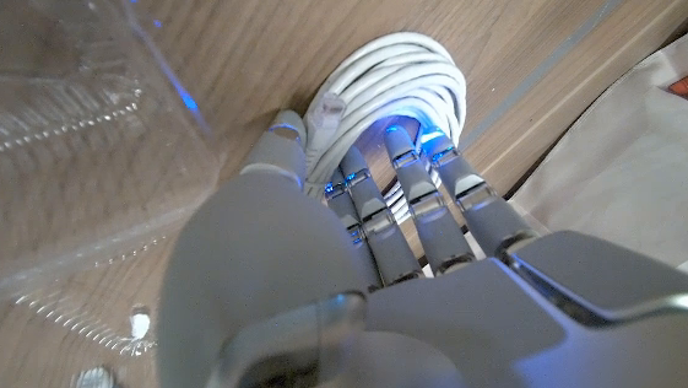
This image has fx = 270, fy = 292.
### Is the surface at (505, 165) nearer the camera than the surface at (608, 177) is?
Yes

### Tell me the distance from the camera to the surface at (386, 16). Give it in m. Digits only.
0.121

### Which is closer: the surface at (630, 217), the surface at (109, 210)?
surface at (109, 210)

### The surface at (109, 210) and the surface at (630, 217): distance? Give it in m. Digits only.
0.512

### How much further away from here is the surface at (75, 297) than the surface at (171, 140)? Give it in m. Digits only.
0.025

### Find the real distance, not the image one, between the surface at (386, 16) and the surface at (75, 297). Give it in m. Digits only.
0.197

